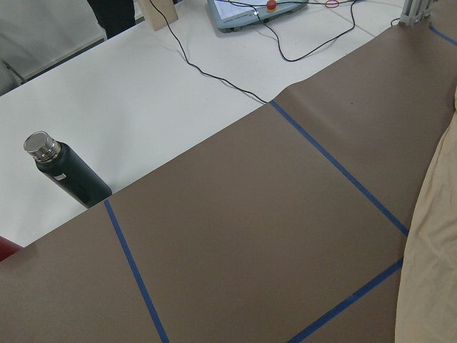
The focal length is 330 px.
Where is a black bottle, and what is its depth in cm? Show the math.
Pixel: (56, 160)
Edges: (53, 181), (79, 156)
Span in pixels = √((79 − 53)² + (181 − 156)²) = 36 px
Physical span ≈ 6.7 cm
Distance = focal length × physical span ÷ span in pixels = 330 × 6.7 ÷ 36 = 61.4 cm
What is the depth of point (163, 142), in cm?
84.8
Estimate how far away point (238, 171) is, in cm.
63.7
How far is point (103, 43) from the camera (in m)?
1.132
